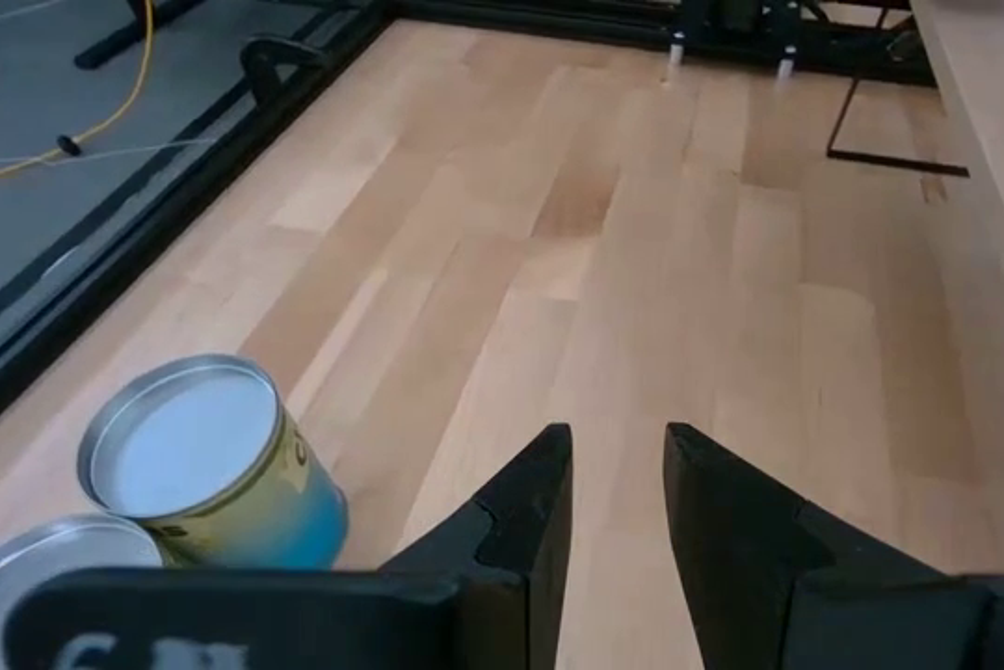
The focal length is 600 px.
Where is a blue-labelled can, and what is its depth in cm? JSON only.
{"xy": [201, 466], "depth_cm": 20.9}
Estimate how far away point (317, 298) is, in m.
0.39
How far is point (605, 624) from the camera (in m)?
0.27
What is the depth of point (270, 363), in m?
0.35
